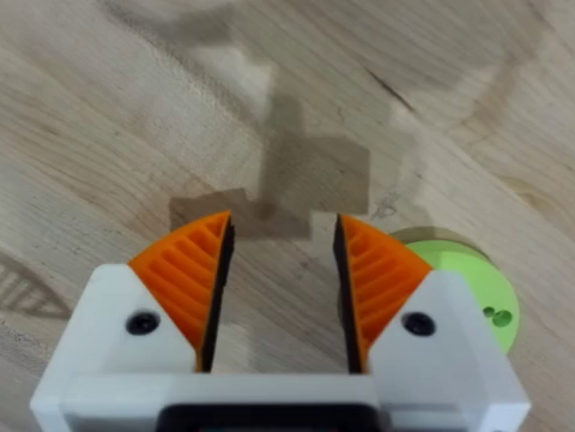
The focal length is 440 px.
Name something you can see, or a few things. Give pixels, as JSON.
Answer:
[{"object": "lime-green ring", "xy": [467, 288]}]

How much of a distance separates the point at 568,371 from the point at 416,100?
192mm

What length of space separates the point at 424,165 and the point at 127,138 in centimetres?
14.9

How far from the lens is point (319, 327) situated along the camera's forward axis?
0.829ft

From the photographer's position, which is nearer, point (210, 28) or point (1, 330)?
point (210, 28)

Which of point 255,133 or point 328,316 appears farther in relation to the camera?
point 328,316

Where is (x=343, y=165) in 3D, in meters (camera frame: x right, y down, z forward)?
(0.028, -0.026, 0.221)

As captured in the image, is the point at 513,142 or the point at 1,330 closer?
the point at 513,142

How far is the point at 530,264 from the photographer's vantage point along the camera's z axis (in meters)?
0.244

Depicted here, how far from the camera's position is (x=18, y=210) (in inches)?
8.79

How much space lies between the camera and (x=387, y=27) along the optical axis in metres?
0.200

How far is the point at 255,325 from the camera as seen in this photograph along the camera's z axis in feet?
0.824

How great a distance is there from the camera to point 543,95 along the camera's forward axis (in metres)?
0.213

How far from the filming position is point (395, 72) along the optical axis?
0.207 m

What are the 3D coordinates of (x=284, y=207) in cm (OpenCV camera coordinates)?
(-0.2, -0.5, 22.8)

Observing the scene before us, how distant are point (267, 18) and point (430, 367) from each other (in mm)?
159

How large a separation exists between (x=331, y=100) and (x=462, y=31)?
67 mm

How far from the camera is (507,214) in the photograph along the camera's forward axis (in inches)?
9.19
